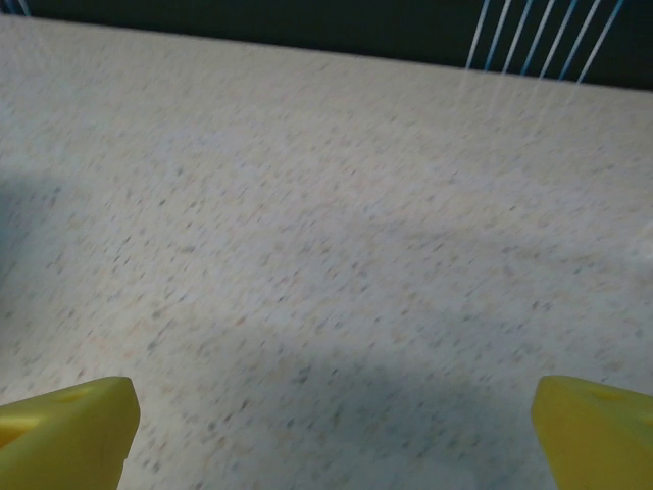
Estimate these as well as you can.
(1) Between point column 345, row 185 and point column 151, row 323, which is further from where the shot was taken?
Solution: Point column 345, row 185.
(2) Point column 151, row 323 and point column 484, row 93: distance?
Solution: Approximately 33.9 centimeters.
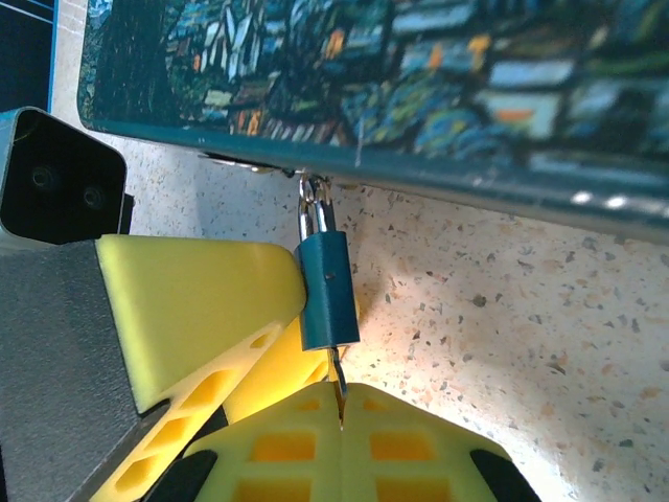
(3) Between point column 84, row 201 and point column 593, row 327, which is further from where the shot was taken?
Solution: Point column 84, row 201.
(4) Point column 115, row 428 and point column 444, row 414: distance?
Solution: Approximately 8.6 centimeters.
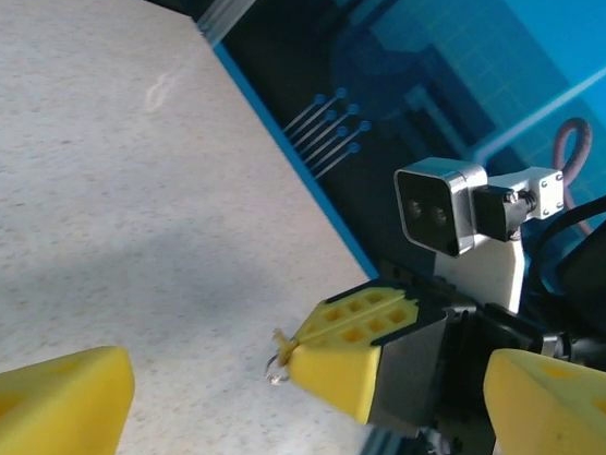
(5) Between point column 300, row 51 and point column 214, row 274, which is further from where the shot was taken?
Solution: Point column 300, row 51.
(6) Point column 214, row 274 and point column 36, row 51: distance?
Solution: Approximately 29.6 centimeters.
